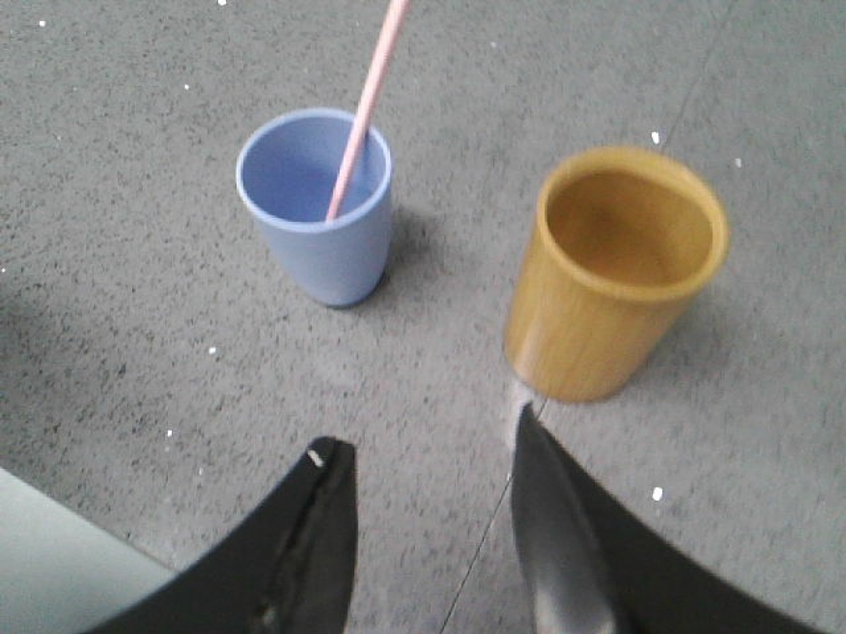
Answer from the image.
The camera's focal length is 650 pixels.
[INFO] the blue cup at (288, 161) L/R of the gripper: left
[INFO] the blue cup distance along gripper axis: 26.6 cm
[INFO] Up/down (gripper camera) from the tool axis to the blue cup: up
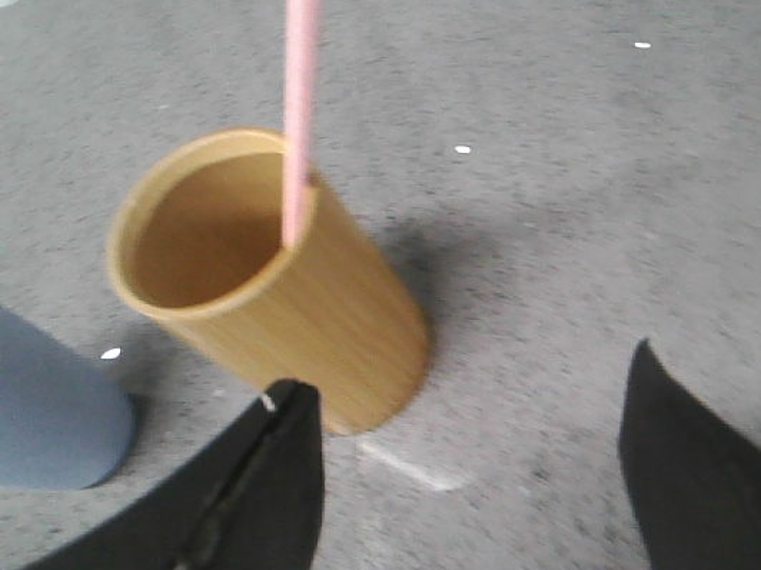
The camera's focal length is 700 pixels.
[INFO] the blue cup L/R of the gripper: left
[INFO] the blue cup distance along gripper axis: 17.3 cm
